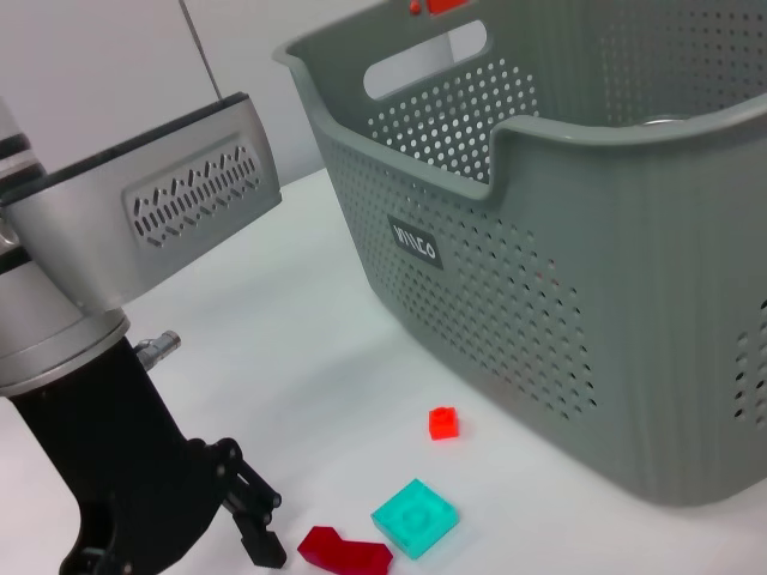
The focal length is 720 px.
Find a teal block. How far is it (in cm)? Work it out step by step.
Location: (416, 518)
Edge pixels: (392, 539), (438, 496)
Size in pixels = √((438 - 392)² + (539 - 496)²) = 63 px
True size ≈ 3.1 cm
Depth = focal length × true size / size in pixels = 720 × 3.1 / 63 = 35.4 cm
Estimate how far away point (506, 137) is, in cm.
26.4
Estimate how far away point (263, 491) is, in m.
0.369
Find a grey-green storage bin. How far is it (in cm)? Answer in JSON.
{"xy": [590, 286], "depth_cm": 27.9}
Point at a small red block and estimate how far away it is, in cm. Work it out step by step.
Location: (444, 419)
Edge pixels: (444, 407), (444, 439)
Size in pixels = 439 - 407 = 32 px
True size ≈ 1.8 cm
Depth = focal length × true size / size in pixels = 720 × 1.8 / 32 = 40.5 cm
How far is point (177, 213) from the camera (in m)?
0.280
